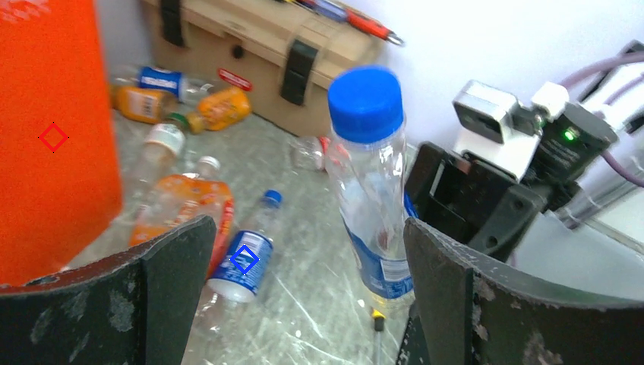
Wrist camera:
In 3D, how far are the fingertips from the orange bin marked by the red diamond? 11.4 inches
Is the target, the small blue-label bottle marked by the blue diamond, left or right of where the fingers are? left
